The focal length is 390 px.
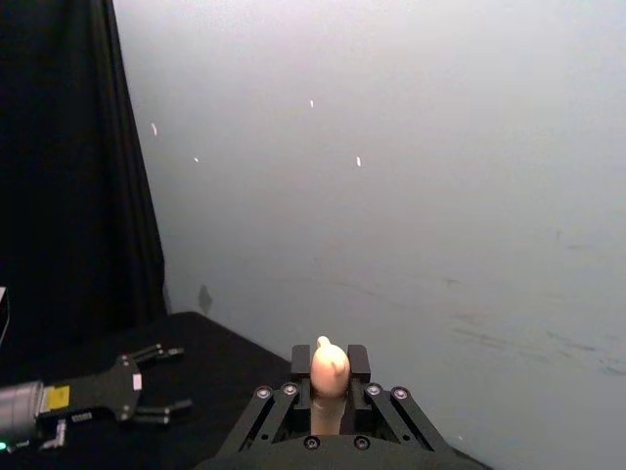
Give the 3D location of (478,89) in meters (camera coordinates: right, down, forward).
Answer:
(0.166, -0.144, 0.378)

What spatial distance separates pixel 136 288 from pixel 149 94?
480 mm

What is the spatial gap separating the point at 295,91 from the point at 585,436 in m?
0.530

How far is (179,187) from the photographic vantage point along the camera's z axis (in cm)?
87.0

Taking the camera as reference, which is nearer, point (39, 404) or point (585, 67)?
point (585, 67)

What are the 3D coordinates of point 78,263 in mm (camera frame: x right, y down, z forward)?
(-560, 69, 923)

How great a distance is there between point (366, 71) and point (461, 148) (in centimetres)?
15.3

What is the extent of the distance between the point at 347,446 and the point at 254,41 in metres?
0.619

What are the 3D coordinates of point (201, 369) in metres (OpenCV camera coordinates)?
(-0.199, 0.244, 0.696)

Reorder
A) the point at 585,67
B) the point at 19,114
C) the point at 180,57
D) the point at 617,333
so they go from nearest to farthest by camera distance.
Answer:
the point at 585,67
the point at 617,333
the point at 180,57
the point at 19,114

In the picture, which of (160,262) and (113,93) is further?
(160,262)

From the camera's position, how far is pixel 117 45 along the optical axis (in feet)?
3.025

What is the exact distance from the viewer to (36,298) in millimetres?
867

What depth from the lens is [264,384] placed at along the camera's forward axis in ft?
2.086

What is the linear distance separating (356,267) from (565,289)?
0.254 meters

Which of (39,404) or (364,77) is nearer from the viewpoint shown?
(39,404)

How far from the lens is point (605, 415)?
357mm

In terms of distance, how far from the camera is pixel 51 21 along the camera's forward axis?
836 mm

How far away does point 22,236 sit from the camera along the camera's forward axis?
2.749ft

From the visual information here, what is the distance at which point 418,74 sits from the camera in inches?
16.51

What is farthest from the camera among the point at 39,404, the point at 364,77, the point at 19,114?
the point at 19,114

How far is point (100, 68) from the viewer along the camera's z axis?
2.956 feet

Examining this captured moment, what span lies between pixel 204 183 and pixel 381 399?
721 millimetres
